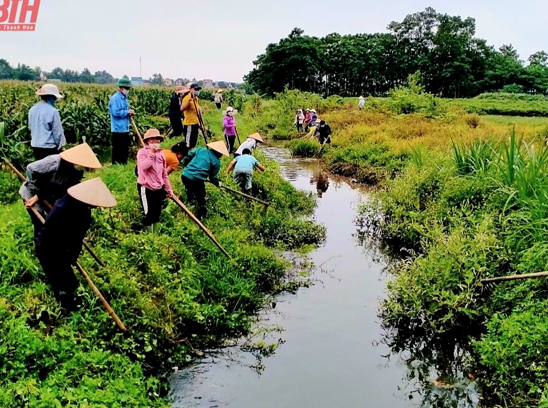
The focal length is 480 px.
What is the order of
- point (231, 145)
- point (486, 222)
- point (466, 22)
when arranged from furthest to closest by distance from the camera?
point (466, 22) > point (231, 145) > point (486, 222)

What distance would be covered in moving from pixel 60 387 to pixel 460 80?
55.9 metres

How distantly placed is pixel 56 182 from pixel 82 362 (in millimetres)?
1764

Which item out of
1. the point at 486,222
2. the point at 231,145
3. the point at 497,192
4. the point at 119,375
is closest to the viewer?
the point at 119,375

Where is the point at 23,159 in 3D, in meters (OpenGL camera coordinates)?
(-4.23, 0.75, -7.96)

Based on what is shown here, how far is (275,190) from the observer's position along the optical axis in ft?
32.2

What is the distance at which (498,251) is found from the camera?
587cm

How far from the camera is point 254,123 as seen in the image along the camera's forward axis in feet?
91.0

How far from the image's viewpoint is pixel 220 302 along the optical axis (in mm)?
5875

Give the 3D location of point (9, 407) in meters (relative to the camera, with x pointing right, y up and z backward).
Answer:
(-1.89, -1.45, -3.40)

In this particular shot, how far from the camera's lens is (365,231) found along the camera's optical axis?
31.6 ft

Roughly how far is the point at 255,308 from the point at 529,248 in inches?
135

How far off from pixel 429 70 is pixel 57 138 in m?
54.1

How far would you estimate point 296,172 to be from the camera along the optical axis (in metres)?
15.2

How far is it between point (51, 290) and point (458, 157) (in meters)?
7.36

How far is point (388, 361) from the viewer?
5.25 meters

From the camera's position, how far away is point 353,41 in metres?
57.9

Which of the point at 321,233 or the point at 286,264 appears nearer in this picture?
the point at 286,264

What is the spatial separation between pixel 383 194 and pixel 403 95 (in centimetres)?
1500

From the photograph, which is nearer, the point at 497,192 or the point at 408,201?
the point at 497,192

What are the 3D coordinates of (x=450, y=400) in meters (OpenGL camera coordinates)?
(1.68, -1.87, -4.58)

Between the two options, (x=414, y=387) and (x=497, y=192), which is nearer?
(x=414, y=387)

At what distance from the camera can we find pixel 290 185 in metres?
10.8
